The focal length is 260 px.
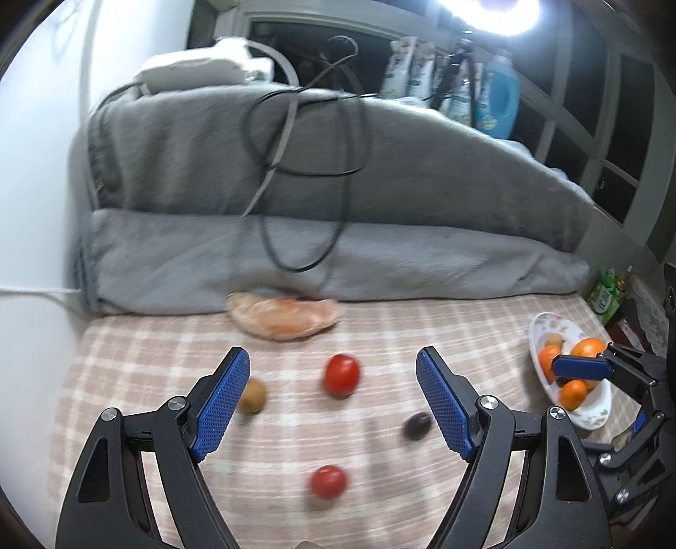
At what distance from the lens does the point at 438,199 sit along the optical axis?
27.8 centimetres

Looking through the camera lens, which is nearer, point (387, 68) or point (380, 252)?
point (380, 252)

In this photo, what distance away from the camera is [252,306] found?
0.726 feet

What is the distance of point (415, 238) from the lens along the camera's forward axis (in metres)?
0.274

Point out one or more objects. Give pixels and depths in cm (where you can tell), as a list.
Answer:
- checked bedcover [380, 333]: 25.0 cm
- bright lamp [502, 13]

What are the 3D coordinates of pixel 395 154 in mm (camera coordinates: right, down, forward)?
(63, -127, 236)

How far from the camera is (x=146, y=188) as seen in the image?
0.206 meters

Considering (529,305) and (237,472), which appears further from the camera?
(529,305)

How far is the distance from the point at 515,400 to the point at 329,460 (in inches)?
7.78

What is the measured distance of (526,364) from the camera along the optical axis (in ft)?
0.777

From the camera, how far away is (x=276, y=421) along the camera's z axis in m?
0.170

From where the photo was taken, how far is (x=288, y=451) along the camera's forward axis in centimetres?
15.3

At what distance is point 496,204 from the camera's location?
0.291m

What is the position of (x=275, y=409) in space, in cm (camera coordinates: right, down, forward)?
(-4.3, 9.8, 17.7)

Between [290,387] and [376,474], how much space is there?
0.315 ft

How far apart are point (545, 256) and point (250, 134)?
1.516ft

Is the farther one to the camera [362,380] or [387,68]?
[387,68]

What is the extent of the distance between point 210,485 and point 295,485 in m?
0.059
